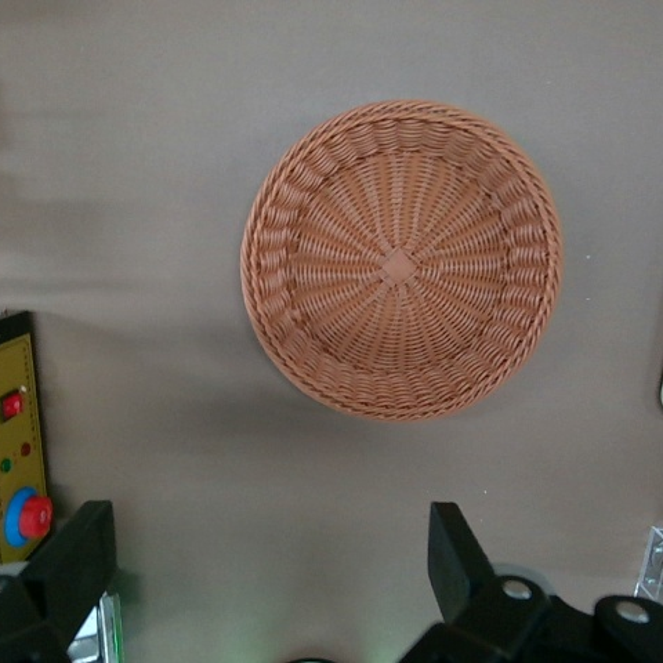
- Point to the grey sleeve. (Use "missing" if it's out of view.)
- missing
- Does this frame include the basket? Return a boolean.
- True
